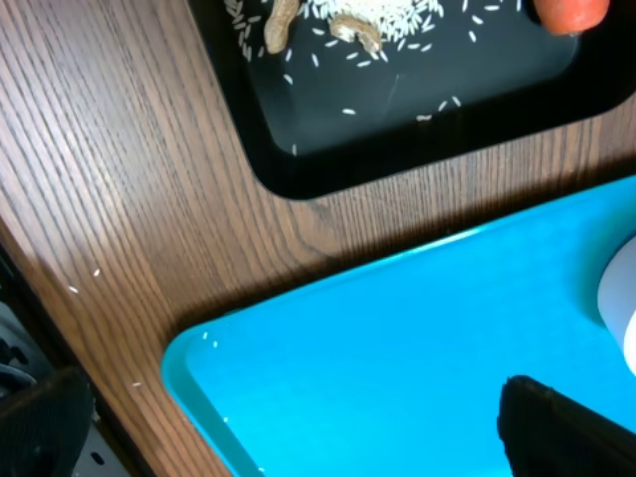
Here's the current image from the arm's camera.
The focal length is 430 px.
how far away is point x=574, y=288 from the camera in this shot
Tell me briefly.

In camera coordinates, point x=574, y=288 has a depth of 0.303 metres.

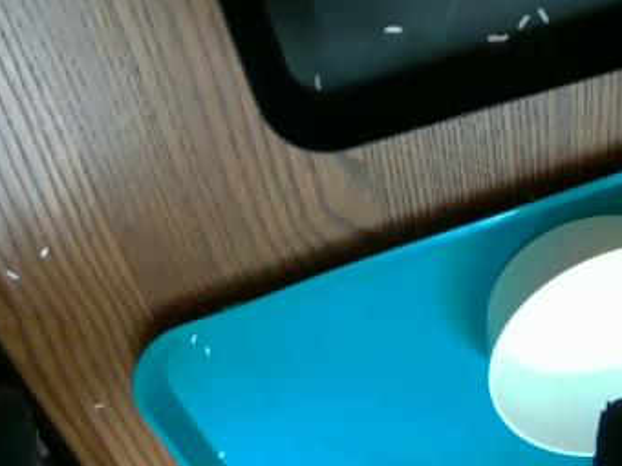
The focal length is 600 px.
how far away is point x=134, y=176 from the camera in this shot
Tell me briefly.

In camera coordinates, point x=134, y=176 has a depth of 0.262 metres.

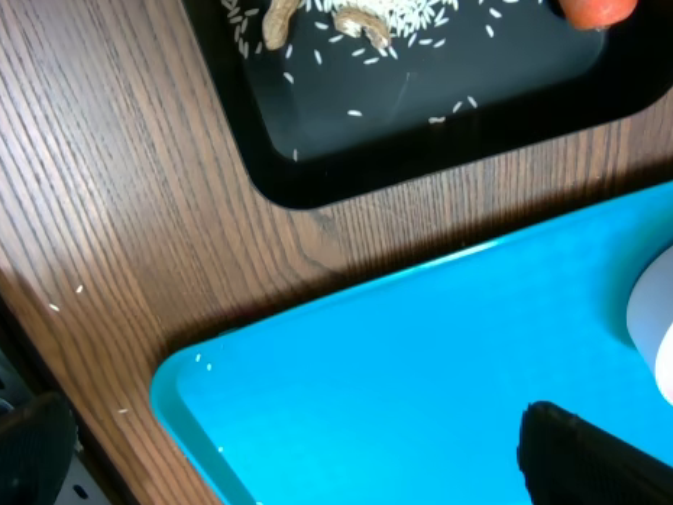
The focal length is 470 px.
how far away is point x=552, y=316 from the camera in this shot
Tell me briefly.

In camera coordinates, point x=552, y=316 has a depth of 0.310 metres.

